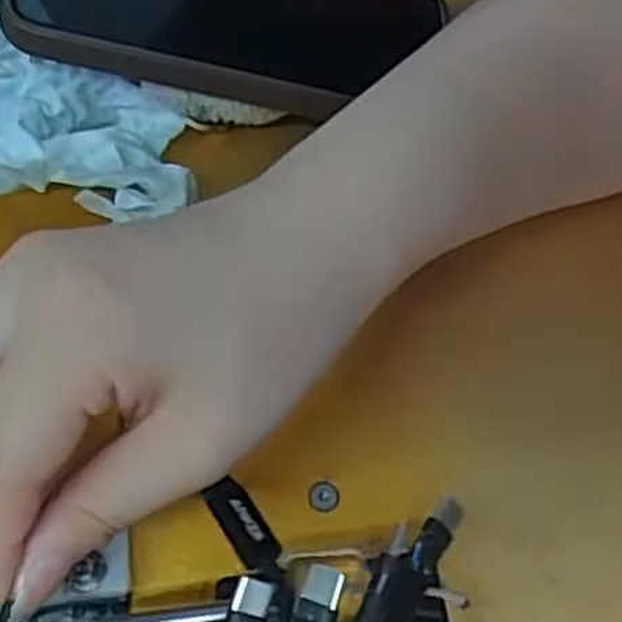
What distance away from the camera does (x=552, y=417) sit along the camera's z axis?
27.3 centimetres

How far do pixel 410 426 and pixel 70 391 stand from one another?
4.66 inches

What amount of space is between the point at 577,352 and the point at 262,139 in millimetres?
134

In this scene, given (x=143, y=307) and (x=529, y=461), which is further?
(x=529, y=461)

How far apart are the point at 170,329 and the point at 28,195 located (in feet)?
0.421

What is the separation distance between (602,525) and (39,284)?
0.171m

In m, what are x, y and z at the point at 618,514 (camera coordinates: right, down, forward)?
(0.089, 0.058, 0.259)

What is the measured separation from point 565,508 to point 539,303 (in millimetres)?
66

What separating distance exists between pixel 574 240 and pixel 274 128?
0.113 metres

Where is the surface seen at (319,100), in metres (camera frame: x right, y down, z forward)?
(0.003, -0.073, 0.306)

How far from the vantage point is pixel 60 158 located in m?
0.286

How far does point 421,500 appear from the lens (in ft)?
0.849

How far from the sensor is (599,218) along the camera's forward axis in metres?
0.302

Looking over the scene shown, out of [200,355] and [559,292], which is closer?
[200,355]

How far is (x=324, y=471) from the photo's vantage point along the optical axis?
261 mm

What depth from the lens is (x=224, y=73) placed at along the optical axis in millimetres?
291

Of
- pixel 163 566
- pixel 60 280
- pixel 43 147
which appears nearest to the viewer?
pixel 60 280

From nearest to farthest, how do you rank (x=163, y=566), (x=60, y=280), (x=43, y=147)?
(x=60, y=280) < (x=163, y=566) < (x=43, y=147)

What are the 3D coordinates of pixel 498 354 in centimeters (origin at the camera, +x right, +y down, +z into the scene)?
(5.9, 1.3, 27.9)

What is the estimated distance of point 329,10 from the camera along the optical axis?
0.328 m

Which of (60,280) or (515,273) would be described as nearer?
(60,280)

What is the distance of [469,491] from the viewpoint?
26.0 centimetres

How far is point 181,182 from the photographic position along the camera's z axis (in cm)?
28.7
